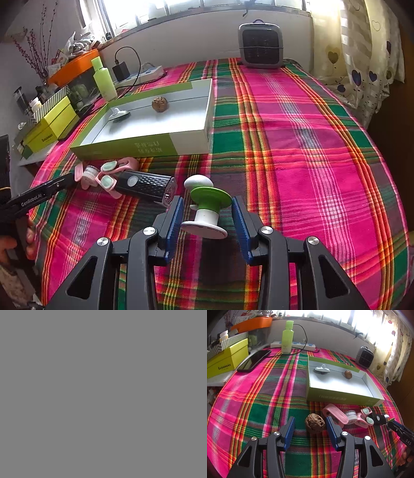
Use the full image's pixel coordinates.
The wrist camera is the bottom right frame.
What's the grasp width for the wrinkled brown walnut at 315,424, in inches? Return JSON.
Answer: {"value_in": 1.1}
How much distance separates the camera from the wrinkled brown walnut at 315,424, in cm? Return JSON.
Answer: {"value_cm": 10.4}
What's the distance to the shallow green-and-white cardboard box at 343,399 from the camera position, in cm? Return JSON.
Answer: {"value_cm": 15.3}
